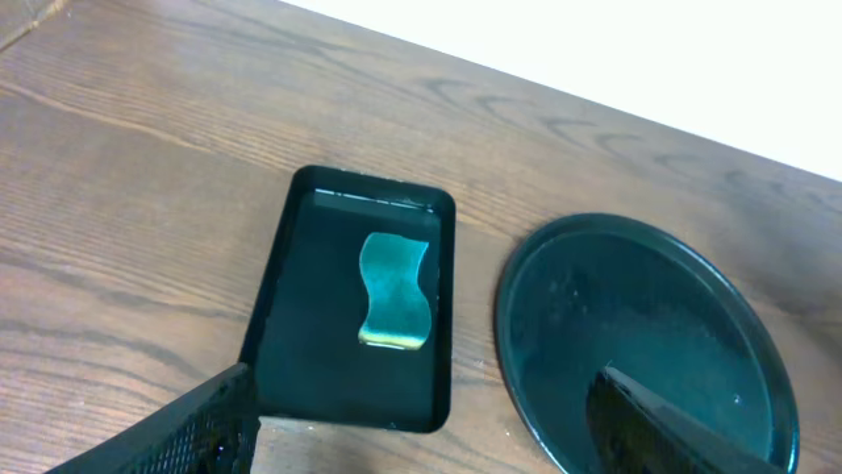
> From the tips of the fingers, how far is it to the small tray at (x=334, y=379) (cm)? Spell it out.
thirty-four centimetres
